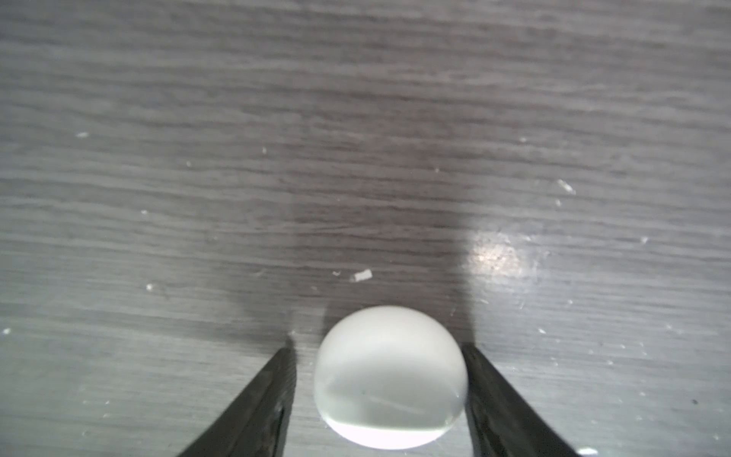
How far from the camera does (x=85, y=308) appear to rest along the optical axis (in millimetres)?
91

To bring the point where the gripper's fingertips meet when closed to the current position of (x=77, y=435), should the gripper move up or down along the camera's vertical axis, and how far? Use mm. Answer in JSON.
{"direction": "down", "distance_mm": 48}

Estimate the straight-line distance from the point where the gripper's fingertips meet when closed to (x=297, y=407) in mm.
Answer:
45

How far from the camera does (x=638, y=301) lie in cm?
8.2

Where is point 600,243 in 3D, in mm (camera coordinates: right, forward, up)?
(66, 74, -7)

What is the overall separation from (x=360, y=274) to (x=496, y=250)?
0.042 m

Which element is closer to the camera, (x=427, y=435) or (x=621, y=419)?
(x=427, y=435)

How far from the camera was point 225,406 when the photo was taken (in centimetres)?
11.2

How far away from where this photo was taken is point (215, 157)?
6.8cm

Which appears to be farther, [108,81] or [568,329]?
[568,329]

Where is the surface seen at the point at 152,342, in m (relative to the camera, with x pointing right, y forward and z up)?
(-0.085, 0.097, -0.044)

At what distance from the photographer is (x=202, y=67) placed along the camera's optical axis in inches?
2.33

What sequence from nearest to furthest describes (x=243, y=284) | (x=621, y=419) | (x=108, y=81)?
(x=108, y=81) < (x=243, y=284) < (x=621, y=419)

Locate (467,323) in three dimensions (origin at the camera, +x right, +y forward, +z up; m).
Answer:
(0.032, 0.088, -0.034)

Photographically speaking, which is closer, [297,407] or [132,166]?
[132,166]

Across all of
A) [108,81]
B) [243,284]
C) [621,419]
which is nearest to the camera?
[108,81]

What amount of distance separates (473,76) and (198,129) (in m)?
0.068

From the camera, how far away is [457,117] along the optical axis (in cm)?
6.2

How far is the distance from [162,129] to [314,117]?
40 mm

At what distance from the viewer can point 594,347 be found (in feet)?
0.300

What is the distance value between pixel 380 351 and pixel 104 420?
147 mm

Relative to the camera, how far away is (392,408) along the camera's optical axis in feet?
0.238

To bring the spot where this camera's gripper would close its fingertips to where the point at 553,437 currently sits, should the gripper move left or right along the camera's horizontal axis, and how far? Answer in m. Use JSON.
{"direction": "right", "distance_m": 0.042}

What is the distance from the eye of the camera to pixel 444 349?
7.5 centimetres

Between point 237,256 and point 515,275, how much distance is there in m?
0.087

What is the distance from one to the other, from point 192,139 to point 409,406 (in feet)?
0.294

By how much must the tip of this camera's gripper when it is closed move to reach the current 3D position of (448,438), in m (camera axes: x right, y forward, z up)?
(0.034, 0.023, -0.043)
